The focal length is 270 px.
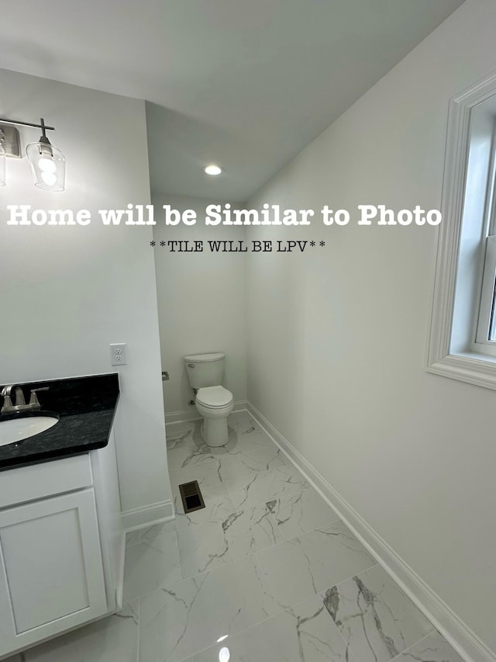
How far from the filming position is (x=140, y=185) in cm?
142

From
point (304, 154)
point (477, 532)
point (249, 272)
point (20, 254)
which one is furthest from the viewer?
point (249, 272)

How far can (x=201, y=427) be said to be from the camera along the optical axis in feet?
9.29

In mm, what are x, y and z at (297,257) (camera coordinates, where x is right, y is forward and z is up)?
(366, 2023, 547)

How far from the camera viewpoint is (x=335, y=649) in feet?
3.53

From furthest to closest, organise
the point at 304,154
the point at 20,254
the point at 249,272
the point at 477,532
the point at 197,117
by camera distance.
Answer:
1. the point at 249,272
2. the point at 304,154
3. the point at 197,117
4. the point at 20,254
5. the point at 477,532

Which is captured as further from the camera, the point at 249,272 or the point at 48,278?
the point at 249,272

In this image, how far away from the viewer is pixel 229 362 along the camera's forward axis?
307 cm

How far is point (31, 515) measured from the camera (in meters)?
0.95

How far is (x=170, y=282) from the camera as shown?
8.89 feet

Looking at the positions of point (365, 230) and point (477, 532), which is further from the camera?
point (365, 230)

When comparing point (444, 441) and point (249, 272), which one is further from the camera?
point (249, 272)

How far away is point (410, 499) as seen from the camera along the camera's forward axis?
126 cm

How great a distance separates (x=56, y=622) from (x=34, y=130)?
2.05 meters

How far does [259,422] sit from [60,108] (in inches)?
109

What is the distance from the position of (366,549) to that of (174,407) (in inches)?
80.3

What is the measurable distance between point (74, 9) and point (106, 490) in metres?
1.79

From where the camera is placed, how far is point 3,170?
114 cm

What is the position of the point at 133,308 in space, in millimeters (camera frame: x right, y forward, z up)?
(-624, 1486, 123)

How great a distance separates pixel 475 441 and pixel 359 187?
1.25 meters

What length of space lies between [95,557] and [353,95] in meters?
2.37

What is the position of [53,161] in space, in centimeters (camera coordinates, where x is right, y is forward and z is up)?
(-81, 113, 70)

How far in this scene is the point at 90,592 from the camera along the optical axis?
3.50ft
